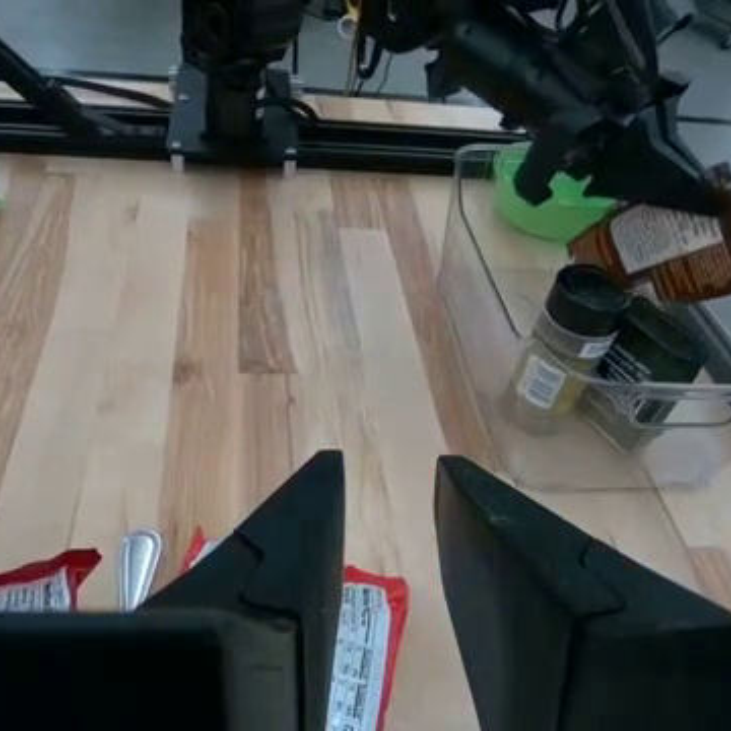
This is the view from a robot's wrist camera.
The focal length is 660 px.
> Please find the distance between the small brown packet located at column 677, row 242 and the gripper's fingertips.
39.1 centimeters
